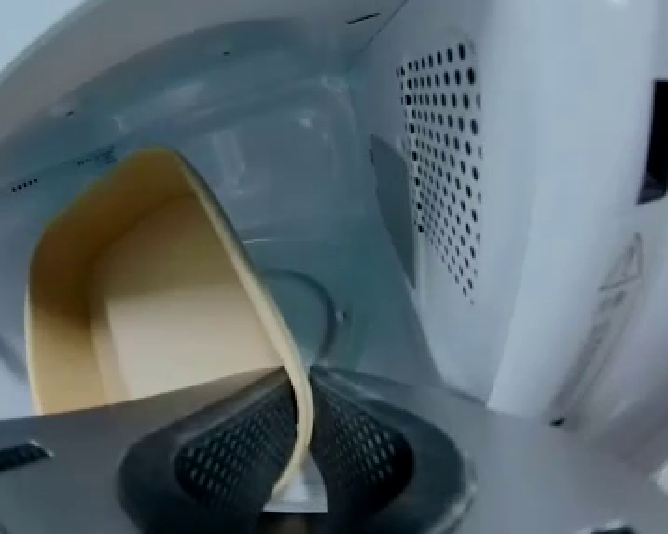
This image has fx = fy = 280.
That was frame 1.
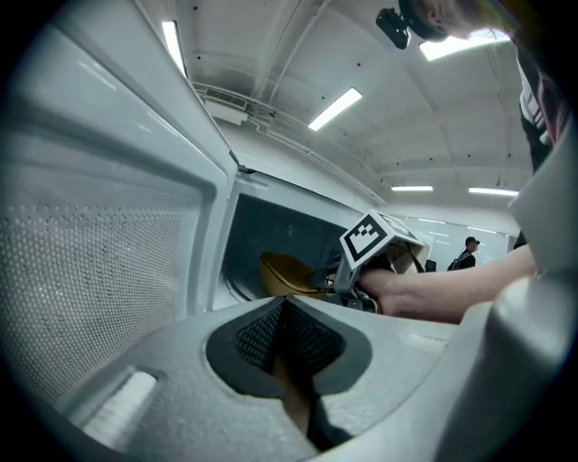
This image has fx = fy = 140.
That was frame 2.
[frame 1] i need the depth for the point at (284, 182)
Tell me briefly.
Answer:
Close to 29.0 centimetres.
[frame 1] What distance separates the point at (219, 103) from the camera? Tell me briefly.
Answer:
Estimated at 23.1 centimetres.
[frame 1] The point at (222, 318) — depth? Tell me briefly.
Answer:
About 13.5 centimetres from the camera.
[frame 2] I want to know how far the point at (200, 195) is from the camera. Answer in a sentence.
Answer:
The camera is 10.0 centimetres from the point at (200, 195).
